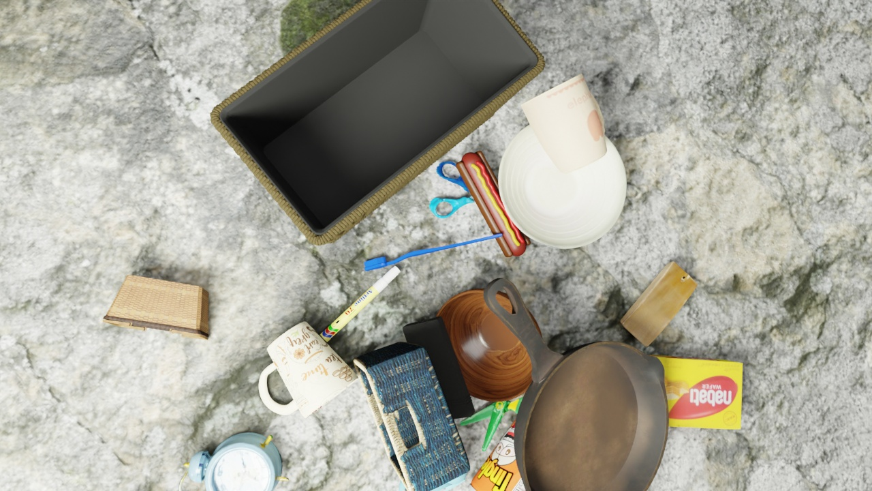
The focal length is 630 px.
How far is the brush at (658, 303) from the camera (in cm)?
86.5
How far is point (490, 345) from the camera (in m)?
0.771
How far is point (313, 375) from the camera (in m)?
0.743
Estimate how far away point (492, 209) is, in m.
0.816
